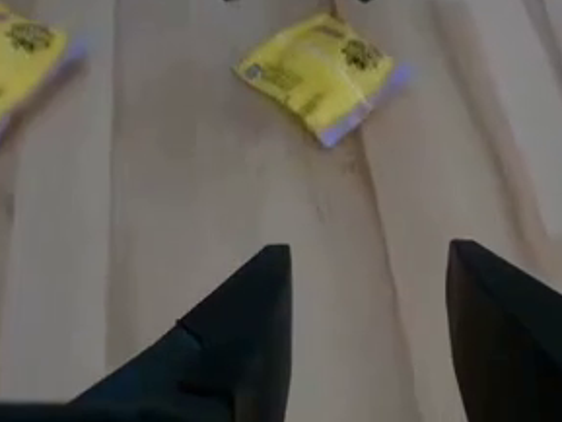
Prompt: Not the length, the width: how wide is the yellow candy packet at (317,69)?
Response: 3.0 inches or so.

Prompt: I want to know how far the yellow candy packet at (317,69) is from the camera.
Response: Its depth is about 14.4 inches.

